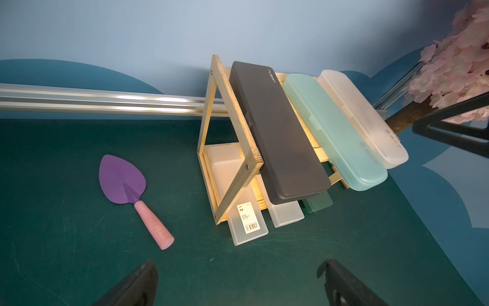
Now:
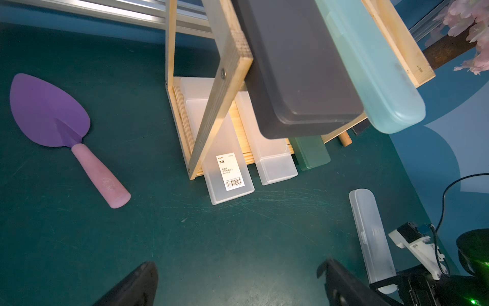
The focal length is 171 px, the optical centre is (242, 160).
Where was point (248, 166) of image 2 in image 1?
[262, 211]
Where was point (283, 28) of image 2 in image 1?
[278, 145]
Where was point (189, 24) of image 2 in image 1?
[215, 110]
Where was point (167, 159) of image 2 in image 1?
[198, 208]
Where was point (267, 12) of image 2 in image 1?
[269, 137]
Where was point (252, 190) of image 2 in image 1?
[266, 232]
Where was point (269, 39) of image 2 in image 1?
[271, 153]
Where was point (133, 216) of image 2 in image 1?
[174, 256]
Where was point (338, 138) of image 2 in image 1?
[340, 181]
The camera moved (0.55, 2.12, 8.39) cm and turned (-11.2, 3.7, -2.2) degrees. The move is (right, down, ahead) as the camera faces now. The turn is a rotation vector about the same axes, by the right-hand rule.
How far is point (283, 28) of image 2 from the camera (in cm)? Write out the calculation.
Same point in image 1: (278, 145)
Lens distortion: small, but non-square pixels can throw off triangulation
Depth ~ 10.0 cm
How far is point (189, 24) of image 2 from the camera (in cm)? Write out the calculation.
Same point in image 1: (215, 110)
Lens distortion: small, but non-square pixels can throw off triangulation
Depth ~ 27.9 cm
